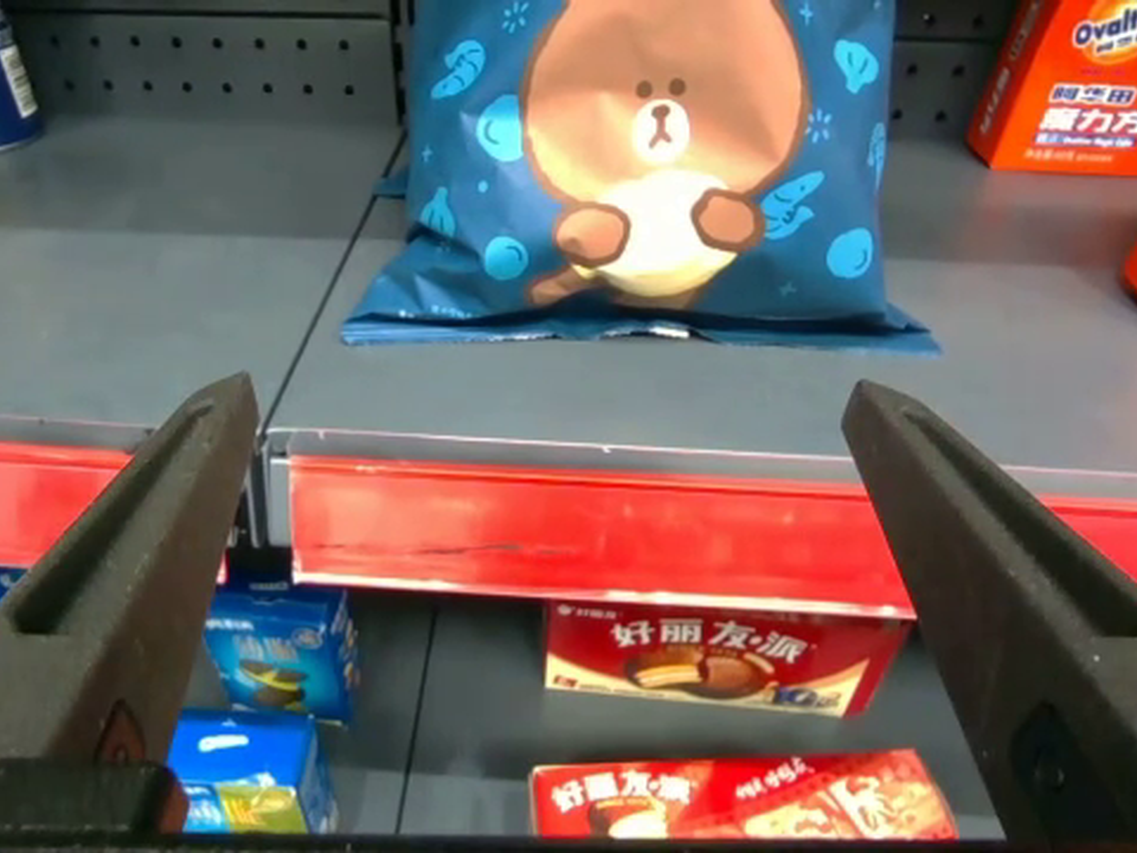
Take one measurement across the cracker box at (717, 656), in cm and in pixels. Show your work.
True span ≈ 24.7 cm
Edge pixels: (547, 643), (888, 670)
Span in pixels = √((888 - 547)² + (670 - 643)²) = 342 px
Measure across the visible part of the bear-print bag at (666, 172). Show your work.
True span ≈ 16.1 cm
Edge pixels: (410, 169), (881, 175)
Span in pixels = √((881 - 410)² + (175 - 169)²) = 471 px
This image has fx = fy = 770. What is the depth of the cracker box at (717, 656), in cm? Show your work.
Distance = focal length × true span / span in pixels = 770 × 24.7 / 342 = 55.6 cm
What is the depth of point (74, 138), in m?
0.449
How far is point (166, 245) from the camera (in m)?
0.346
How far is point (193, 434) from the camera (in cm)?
10.4
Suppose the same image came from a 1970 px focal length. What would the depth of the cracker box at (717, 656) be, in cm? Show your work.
Distance = focal length × true span / span in pixels = 1970 × 24.7 / 342 = 142.3 cm
